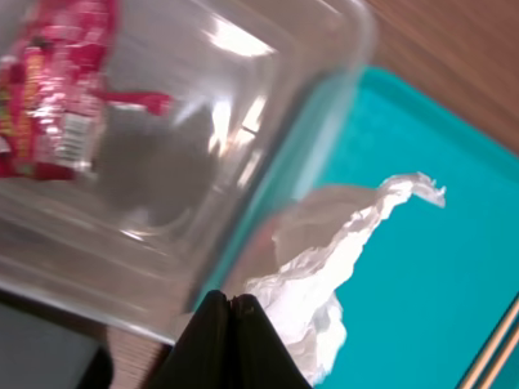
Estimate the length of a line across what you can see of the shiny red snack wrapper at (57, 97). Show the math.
Actual span ≈ 9.4 cm
Edge pixels: (26, 17), (87, 171)
Span in pixels = √((87 − 26)² + (171 − 17)²) = 166 px
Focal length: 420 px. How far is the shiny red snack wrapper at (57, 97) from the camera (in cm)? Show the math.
Depth = focal length × actual span / span in pixels = 420 × 9.4 / 166 = 23.8 cm
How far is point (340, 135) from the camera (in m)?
0.309
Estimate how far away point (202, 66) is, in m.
0.280
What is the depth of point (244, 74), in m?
0.287
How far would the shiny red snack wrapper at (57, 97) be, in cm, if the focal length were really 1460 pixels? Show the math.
Depth = focal length × actual span / span in pixels = 1460 × 9.4 / 166 = 82.7 cm
